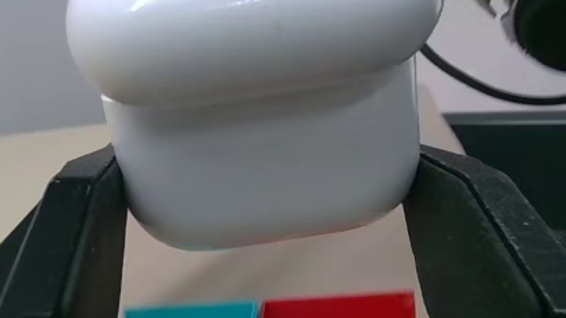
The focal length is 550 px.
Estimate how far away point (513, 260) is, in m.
0.064
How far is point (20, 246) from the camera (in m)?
0.068
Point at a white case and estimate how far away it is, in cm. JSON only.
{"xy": [249, 63], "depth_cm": 7.2}
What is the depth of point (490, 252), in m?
0.067
